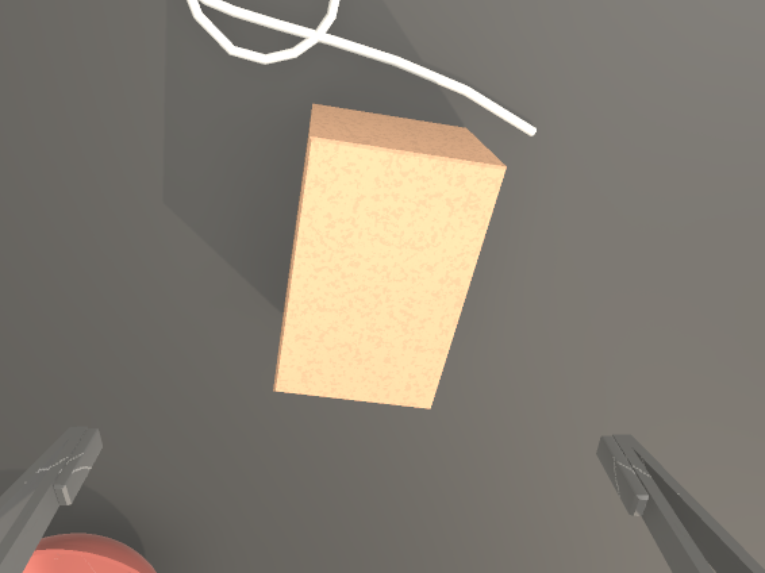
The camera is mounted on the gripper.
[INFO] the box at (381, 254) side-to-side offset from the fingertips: 10 mm to the right.
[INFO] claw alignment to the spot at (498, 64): 48 mm to the right, then 58 mm up.
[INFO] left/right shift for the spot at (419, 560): 41 mm to the right.
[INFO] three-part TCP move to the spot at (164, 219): 67 mm to the left, then 5 mm up, then 99 mm forward.
